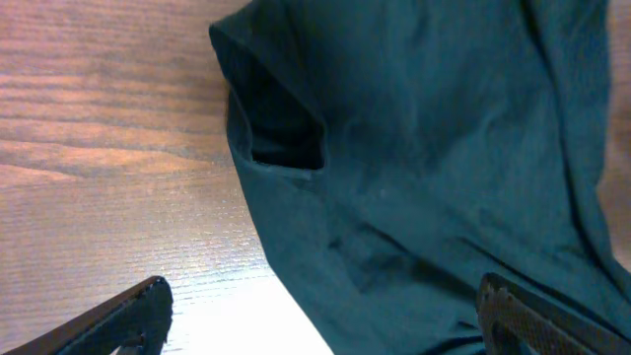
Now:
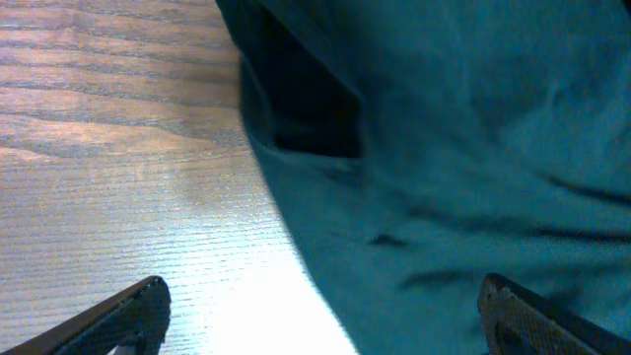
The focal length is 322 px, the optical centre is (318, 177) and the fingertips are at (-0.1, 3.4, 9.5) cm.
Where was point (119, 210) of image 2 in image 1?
[132, 221]
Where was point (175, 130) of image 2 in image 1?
[181, 154]
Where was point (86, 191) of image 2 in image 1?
[105, 205]
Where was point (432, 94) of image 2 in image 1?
[384, 122]
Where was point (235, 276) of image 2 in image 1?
[229, 277]
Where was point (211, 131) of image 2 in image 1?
[210, 154]
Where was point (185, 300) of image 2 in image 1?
[187, 299]
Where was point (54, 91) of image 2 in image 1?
[82, 123]
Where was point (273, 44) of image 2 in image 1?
[256, 82]
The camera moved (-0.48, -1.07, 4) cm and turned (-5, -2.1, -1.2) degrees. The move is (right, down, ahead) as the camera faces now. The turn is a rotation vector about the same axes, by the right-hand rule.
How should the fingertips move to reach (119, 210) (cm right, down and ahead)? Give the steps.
Same point in image 1: (132, 221)
Lens distortion: small
Without the rotation = (132, 221) rotated by (5, 2.1, 1.2) degrees = (148, 188)
Parallax in x = 148 − 119 = 29 px
Pixels from centre = 148 − 318 = -170 px
Depth = (focal length × move right − pixels from centre × move ahead) / parallax = (322 × (-0.48) − (-170) × 4) / 29 = (-154.56 − (-680)) / 29 = 525.44 / 29 = 18.1 cm
Right of the camera = (x − centre x) × depth / focal length = (119 − 318) × 18.1 / 322 = -11.2 cm
Down from the camera = (y − centre y) × depth / focal length = (210 − 177) × 18.1 / 322 = 1.9 cm
Offset = (right, down, depth) − fingertips = (-11.2, 1.9, 18.1) − (-0.1, 3.4, 9.5) = (-11.1, -1.5, 8.6) cm
Between the fingers? no
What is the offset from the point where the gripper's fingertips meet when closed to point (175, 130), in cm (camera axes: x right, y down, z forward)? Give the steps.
Same point in image 1: (181, 154)
Lens distortion: small
Without the rotation = (181, 154) rotated by (5, 2.1, 1.2) degrees = (194, 123)
Parallax in x = 194 − 175 = 19 px
Pixels from centre = 194 − 318 = -124 px
Depth = (focal length × move right − pixels from centre × move ahead) / parallax = (322 × (-0.48) − (-124) × 4) / 19 = (-154.56 − (-496)) / 19 = 341.44 / 19 = 18.0 cm
Right of the camera = (x − centre x) × depth / focal length = (175 − 318) × 18.0 / 322 = -8.0 cm
Down from the camera = (y − centre y) × depth / focal length = (130 − 177) × 18.0 / 322 = -2.6 cm
Offset = (right, down, depth) − fingertips = (-8.0, -2.6, 18.0) − (-0.1, 3.4, 9.5) = (-7.9, -6.0, 8.5) cm
Between the fingers? no
